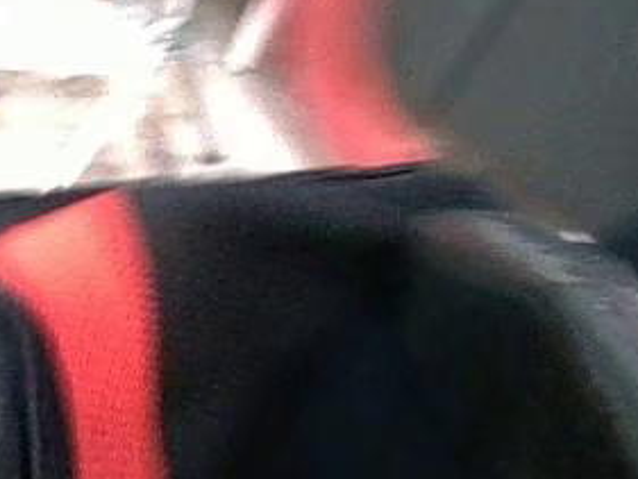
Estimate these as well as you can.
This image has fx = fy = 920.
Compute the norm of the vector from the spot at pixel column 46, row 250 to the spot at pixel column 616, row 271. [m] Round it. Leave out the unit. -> 0.05
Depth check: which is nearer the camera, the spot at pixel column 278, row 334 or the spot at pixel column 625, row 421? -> spot at pixel column 625, row 421
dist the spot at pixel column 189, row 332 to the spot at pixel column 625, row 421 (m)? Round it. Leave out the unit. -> 0.04
